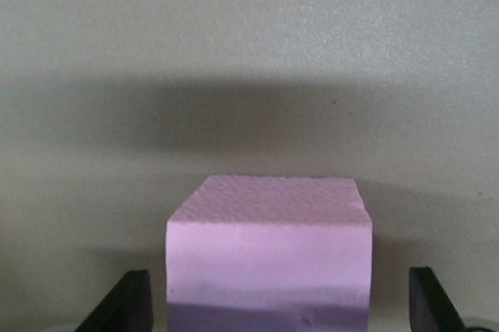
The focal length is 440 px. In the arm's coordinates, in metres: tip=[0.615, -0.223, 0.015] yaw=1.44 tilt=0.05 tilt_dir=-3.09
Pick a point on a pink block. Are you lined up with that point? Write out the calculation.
Pink block: at (270, 284)
Where the gripper would land: (281, 275)
Error right in the picture ≈ -0.001 m
Error up in the picture ≈ 0.014 m (measured parallel to the ground, though from here the point appears below the landing spot)
Picture right, in the arm's axes = (cos(yaw), sin(yaw)) = (cos(1.44), sin(1.44)) = (0.130, 0.991)
Picture up, in the arm's axes = (-sin(yaw), cos(yaw)) = (-0.991, 0.130)
Move = error right × picture right + error up × picture up = -0.001 × (0.130, 0.991) + 0.014 × (-0.991, 0.130) = (-0.014, 0.001) m
Target = tip + move = (0.615, -0.223) + (-0.014, 0.001) = (0.601, -0.222) m
Distance to move = √((-0.014)² + 0.001²) = 0.014 m
Lined up (within 0.02 m)? 0.014 < 0.02, so yes
